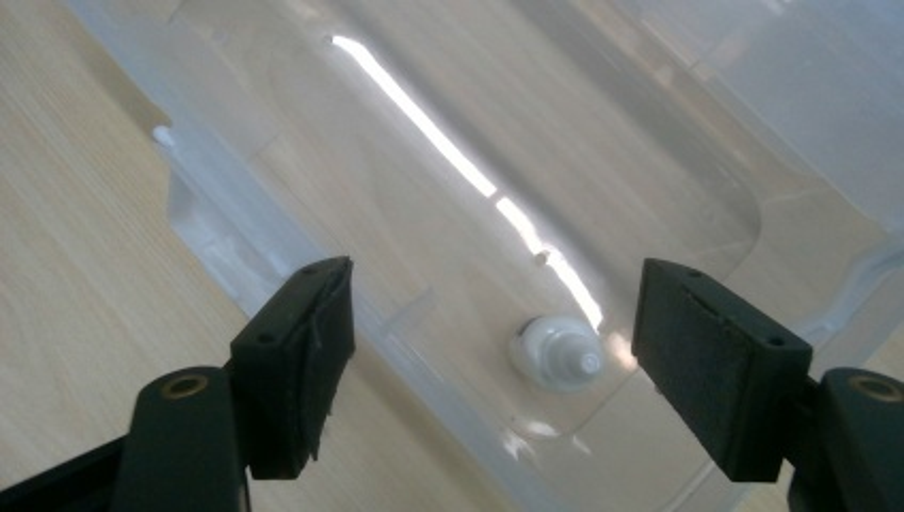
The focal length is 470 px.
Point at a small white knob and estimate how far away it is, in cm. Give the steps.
Pixel: (555, 353)
Edge pixels: (510, 354), (600, 354)
Apparent span = 600 − 510 = 90 px
Real span ≈ 4.3 cm
Depth = focal length × real span ÷ apparent span = 470 × 4.3 ÷ 90 = 22.5 cm
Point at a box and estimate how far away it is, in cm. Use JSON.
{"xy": [555, 161], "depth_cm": 24.4}
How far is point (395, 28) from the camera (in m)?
0.252
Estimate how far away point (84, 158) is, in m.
0.240
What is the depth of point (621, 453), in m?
0.224
